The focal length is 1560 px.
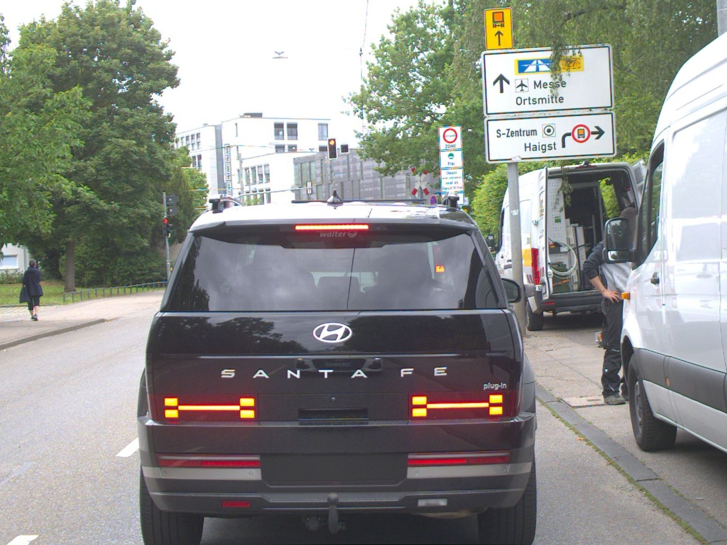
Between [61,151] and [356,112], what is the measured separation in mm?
28595

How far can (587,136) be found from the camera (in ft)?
78.3

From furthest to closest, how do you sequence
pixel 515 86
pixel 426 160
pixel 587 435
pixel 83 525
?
pixel 426 160 → pixel 515 86 → pixel 587 435 → pixel 83 525

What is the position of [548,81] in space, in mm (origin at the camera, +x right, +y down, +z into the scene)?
(2844, -2934, 23940)

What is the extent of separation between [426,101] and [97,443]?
52.8 meters

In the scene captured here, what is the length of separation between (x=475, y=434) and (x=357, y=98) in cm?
5743

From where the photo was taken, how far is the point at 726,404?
8.21 metres

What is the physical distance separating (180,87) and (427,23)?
10.7 m

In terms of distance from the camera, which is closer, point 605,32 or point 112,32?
point 605,32

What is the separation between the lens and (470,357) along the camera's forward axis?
21.8 feet

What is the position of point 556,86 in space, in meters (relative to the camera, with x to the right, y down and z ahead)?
(2.97, -2.83, 23.90)

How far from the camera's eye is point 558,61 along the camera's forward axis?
23.9m

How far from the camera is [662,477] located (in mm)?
9944

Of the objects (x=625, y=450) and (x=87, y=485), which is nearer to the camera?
(x=87, y=485)

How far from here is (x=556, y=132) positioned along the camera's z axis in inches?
942

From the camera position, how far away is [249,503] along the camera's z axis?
6.67 m

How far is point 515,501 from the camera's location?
6697 mm

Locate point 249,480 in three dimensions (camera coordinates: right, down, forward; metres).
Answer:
(-0.49, 0.88, 6.64)

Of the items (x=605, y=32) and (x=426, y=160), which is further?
(x=426, y=160)

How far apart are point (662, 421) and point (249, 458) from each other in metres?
4.53

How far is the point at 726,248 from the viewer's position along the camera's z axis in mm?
8041

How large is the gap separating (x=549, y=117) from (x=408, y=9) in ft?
128

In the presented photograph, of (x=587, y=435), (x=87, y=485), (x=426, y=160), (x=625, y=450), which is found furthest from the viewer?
(x=426, y=160)
